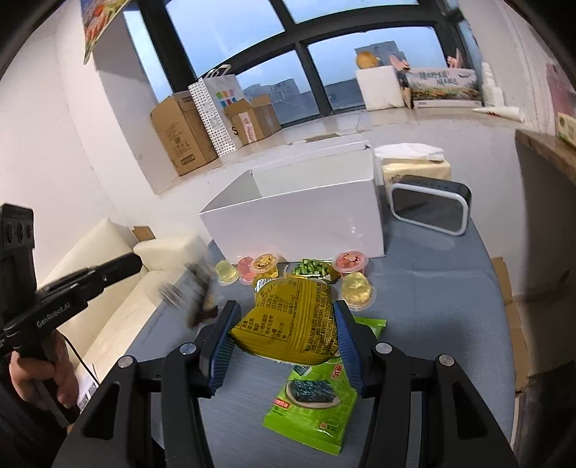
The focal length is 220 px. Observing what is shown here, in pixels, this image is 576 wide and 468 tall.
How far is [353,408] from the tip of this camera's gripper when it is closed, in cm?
12.9

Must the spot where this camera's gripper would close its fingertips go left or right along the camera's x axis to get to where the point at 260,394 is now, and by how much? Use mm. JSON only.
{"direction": "left", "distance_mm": 26}

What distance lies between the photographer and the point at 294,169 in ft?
1.51

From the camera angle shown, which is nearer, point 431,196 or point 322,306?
point 322,306

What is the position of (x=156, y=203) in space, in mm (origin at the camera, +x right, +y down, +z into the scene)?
(-623, -222, 939)

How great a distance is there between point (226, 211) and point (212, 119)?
75.8 centimetres

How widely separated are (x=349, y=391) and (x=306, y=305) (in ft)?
0.38

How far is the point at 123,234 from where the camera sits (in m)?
1.19

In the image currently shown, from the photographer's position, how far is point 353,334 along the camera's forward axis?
8.5 cm

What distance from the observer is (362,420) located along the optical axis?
0.470ft

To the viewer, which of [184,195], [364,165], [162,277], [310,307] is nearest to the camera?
[310,307]

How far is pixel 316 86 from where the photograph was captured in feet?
2.79

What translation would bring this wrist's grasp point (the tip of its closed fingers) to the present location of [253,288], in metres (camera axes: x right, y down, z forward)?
(-0.048, 0.025, 0.208)

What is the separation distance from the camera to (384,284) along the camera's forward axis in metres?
0.26

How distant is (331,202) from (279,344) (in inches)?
8.14

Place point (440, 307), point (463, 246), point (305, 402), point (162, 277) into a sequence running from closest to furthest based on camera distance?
point (305, 402), point (440, 307), point (463, 246), point (162, 277)

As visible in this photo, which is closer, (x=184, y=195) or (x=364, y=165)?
(x=364, y=165)

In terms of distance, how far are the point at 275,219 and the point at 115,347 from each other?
38.57 inches

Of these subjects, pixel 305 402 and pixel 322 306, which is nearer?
pixel 322 306

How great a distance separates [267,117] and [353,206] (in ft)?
2.87

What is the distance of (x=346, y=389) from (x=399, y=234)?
24.8 cm

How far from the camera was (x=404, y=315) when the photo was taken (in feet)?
0.69

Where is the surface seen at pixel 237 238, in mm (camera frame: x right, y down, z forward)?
(-78, -18, 363)

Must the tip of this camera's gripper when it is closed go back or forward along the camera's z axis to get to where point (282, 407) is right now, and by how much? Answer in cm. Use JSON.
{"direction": "forward", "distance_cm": 3.7}

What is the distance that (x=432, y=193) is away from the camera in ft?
0.84

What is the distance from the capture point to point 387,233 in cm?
32.6

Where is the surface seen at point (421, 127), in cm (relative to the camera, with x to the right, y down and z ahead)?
(32.8, -29.1, 39.3)
